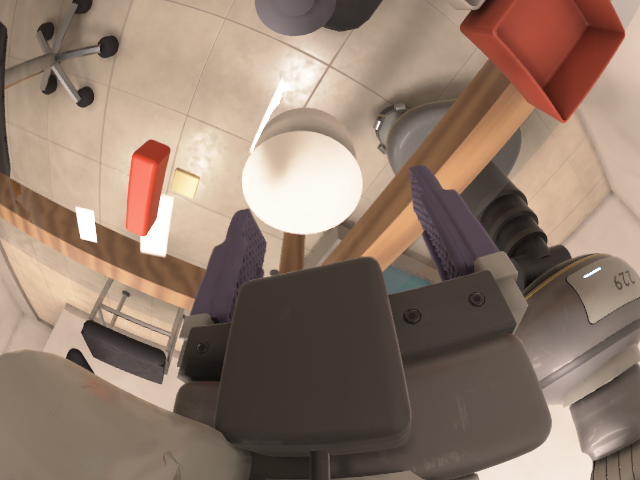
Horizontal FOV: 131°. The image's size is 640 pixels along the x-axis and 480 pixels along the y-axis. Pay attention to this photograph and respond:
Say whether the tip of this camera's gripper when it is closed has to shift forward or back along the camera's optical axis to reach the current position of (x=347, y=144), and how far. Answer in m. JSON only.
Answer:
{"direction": "forward", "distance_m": 0.059}

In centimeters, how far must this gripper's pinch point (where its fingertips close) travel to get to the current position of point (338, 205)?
6.0

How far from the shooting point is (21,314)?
6.977 feet

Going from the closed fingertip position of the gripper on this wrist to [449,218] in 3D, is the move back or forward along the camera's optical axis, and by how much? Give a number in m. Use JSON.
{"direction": "back", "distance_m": 0.054}

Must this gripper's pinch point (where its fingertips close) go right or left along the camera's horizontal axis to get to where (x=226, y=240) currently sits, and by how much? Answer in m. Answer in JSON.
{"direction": "left", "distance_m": 0.054}

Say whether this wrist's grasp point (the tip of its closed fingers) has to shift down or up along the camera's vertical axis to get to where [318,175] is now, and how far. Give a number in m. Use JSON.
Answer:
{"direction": "up", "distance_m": 0.028}

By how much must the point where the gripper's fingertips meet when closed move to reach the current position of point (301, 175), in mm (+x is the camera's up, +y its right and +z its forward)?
(28, -20, 41)

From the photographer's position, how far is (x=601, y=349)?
0.224 m

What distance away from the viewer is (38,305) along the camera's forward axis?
2.047 meters

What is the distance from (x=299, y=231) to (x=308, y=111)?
0.327ft

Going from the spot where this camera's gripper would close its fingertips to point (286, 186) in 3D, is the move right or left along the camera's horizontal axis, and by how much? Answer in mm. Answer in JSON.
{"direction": "left", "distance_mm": 32}

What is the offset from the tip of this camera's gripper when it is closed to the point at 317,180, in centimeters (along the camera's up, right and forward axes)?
(2.5, -0.9, 4.4)

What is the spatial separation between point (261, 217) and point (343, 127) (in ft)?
0.333

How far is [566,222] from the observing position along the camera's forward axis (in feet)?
4.208

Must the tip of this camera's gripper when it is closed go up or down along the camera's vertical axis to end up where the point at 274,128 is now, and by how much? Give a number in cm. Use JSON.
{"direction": "up", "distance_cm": 6.9}

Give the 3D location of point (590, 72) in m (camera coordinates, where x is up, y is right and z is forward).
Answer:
(0.146, 0.236, 0.129)

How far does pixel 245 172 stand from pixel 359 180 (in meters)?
0.083

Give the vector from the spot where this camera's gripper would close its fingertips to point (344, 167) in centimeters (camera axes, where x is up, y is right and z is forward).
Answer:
(3.3, 1.0, 3.6)

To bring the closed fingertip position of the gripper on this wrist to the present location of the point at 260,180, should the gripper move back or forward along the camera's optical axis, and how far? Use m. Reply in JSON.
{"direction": "forward", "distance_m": 0.043}

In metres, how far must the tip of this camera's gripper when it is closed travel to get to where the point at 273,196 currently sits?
0.069
